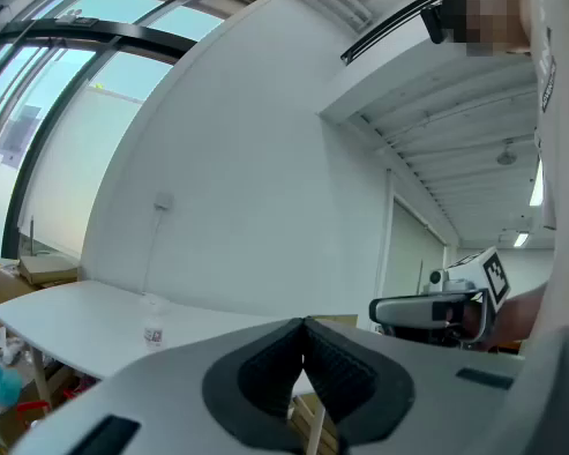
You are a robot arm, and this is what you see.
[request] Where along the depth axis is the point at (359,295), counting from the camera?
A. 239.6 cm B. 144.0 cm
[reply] B.
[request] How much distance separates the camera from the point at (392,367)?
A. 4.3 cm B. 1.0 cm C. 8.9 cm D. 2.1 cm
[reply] A.
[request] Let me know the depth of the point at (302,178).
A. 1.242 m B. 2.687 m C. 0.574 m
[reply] A.
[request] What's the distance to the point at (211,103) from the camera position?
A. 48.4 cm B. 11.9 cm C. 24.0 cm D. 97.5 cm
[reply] D.
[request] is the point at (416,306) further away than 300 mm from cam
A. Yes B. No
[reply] B.
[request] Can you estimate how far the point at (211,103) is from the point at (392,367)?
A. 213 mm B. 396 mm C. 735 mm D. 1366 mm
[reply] D.
